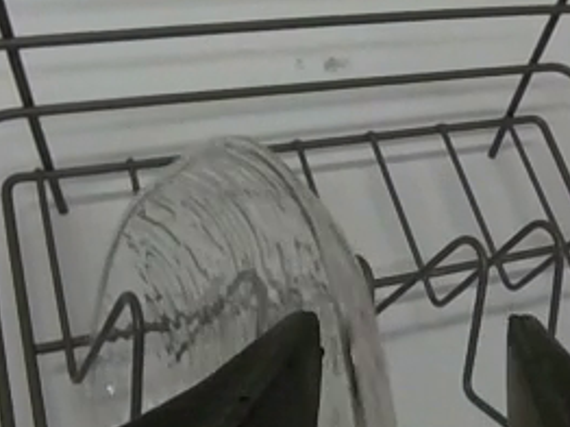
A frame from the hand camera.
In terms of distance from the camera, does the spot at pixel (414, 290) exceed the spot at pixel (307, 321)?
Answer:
yes
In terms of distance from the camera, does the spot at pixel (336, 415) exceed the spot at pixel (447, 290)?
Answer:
no
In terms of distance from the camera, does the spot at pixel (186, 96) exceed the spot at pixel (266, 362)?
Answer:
yes
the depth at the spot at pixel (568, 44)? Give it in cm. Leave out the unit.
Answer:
40.7
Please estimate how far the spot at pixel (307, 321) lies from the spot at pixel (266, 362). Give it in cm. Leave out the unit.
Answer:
2.3
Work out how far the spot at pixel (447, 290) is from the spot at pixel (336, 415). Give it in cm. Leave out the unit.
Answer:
17.4
